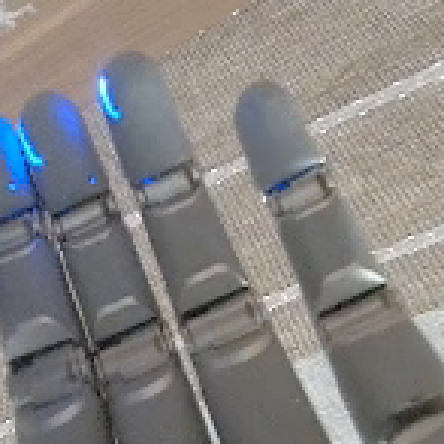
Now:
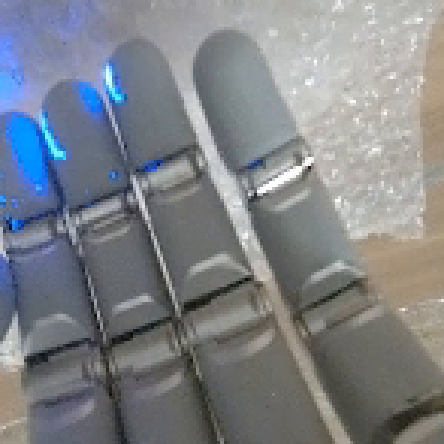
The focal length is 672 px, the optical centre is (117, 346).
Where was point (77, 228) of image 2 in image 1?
moved
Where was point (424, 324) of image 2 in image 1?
[296, 3]
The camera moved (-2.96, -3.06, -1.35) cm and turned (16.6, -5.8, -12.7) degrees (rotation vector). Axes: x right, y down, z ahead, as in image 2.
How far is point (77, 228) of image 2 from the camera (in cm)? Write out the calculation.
Match in image 1: it moved, so can't triangulate
Depth by eye ≈ 12.7 cm
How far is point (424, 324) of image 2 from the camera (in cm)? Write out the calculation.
Match in image 1: (296, 3)
Lens distortion: small, but non-square pixels can throw off triangulation
Depth by eye ≈ 56.1 cm
